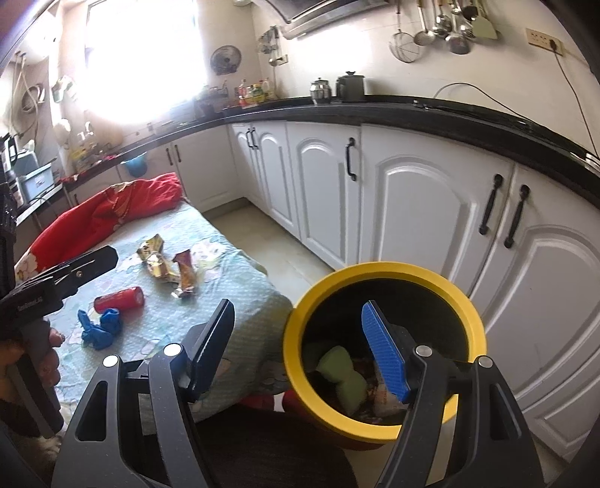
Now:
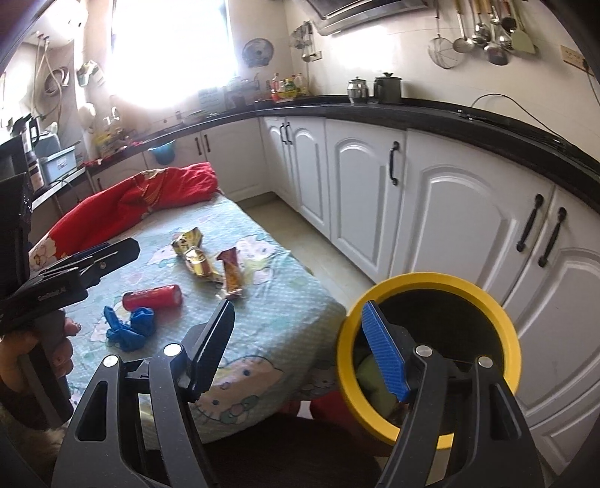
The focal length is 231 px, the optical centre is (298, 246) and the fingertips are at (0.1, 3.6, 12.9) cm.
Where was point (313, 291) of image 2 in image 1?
[256, 285]
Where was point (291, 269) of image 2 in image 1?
[238, 266]
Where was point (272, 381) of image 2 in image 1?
[221, 371]
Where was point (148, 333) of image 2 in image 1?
[115, 331]
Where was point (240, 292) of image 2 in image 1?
[192, 289]
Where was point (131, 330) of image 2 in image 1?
[101, 329]
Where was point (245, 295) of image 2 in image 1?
[197, 292]
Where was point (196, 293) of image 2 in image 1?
[156, 294]
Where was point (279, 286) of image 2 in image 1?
[226, 283]
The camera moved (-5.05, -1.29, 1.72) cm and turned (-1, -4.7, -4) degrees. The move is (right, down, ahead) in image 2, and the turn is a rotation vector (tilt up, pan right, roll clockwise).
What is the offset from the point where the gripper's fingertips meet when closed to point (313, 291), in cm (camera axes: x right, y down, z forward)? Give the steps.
In image 1: (256, 285)
Lens distortion: small
Corrected for the turn = (256, 285) rotated by (1, 4.7, 4) degrees = (273, 278)
Shift in x = 273 - 313 = -40 px
Pixels from centre = 273 - 298 = -25 px
Depth = (focal length · move right - pixels from centre · move ahead) / shift = (231 · (-5.05) - (-25) · 1.72) / (-40) = (-1166.55 - (-43)) / (-40) = -1123.55 / (-40) = 28.1 cm
Right of the camera = (x - centre x) · depth / focal length = (313 - 298) · 28.1 / 231 = 1.8 cm
Down from the camera = (y - centre y) · depth / focal length = (291 - 246) · 28.1 / 231 = 5.5 cm
From the fingertips = (right, down, depth) - fingertips = (1.8, 5.5, 28.1) - (0.1, 3.6, 12.9) = (1.7, 1.9, 15.2) cm
If I closed now, would that point be between the fingertips? no
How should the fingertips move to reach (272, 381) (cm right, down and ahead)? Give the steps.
In image 1: (221, 371)
Lens distortion: too large to triangulate
Depth ≈ 21.3 cm
Right of the camera ≈ -2.8 cm
Down from the camera ≈ 14.3 cm
From the fingertips = (right, down, depth) - fingertips = (-2.8, 14.3, 21.3) - (0.1, 3.6, 12.9) = (-2.9, 10.7, 8.4) cm
If I closed now, would that point be between the fingertips? no
